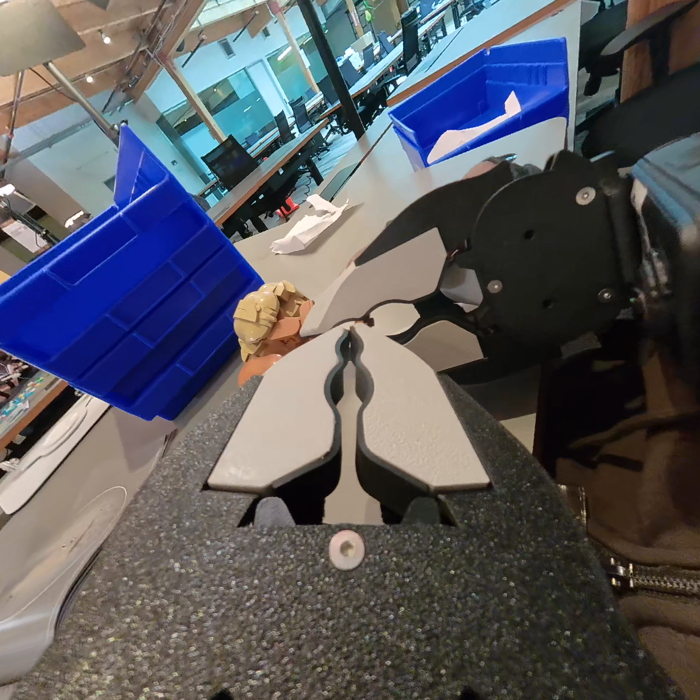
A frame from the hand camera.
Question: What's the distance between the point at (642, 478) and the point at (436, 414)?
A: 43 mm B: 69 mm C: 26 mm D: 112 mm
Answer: D

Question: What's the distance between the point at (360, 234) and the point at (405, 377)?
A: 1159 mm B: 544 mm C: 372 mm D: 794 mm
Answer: C

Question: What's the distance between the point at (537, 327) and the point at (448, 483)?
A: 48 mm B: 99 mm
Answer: B

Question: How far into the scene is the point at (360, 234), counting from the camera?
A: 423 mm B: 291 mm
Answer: A

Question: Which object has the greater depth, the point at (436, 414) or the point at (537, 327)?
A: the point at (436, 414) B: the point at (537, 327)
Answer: B

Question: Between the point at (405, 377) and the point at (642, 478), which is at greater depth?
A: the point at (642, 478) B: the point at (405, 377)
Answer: A

